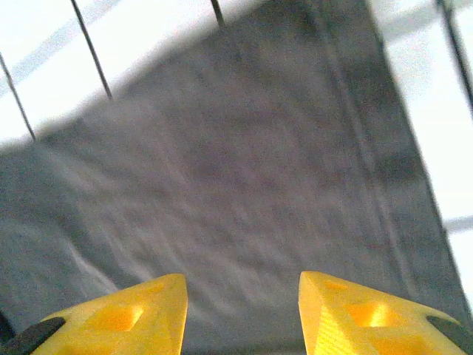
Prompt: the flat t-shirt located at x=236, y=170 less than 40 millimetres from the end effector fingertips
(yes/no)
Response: no

